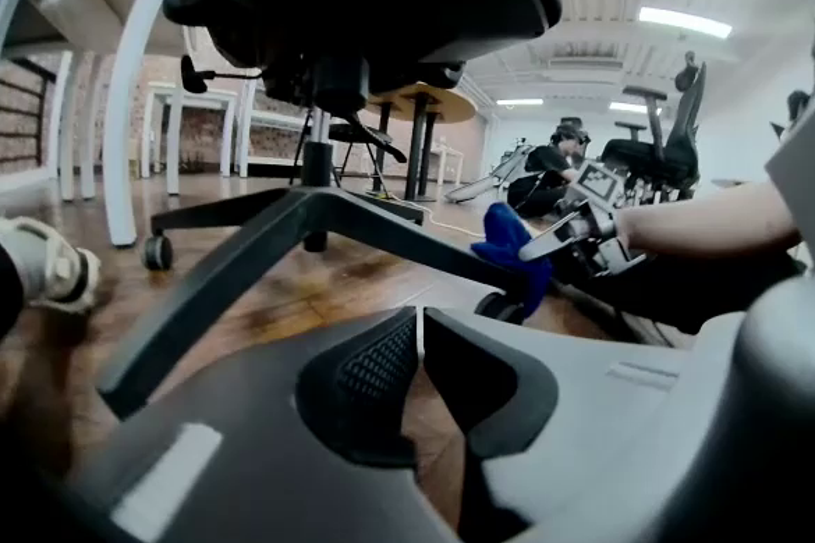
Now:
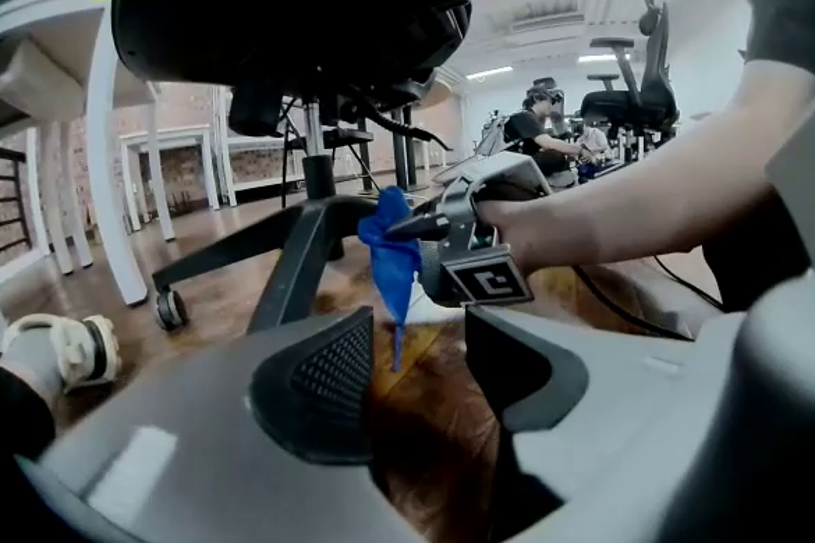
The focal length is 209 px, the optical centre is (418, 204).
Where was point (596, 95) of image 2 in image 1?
[621, 142]
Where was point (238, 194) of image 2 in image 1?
[251, 166]
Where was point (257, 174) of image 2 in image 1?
[273, 151]
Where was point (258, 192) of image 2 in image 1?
[270, 170]
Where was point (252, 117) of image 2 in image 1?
moved
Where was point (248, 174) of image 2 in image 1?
[264, 150]
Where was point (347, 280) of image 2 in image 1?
[328, 275]
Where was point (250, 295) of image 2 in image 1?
hidden
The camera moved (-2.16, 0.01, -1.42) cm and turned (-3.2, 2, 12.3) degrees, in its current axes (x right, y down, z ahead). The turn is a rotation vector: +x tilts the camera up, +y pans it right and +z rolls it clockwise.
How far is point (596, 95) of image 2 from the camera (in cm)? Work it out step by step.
Same point in image 1: (621, 142)
Lens distortion: too large to triangulate
Estimated depth ≈ 85.6 cm
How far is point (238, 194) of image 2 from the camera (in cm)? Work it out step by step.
Same point in image 1: (251, 166)
Lens distortion: too large to triangulate
Estimated depth ≈ 183.4 cm
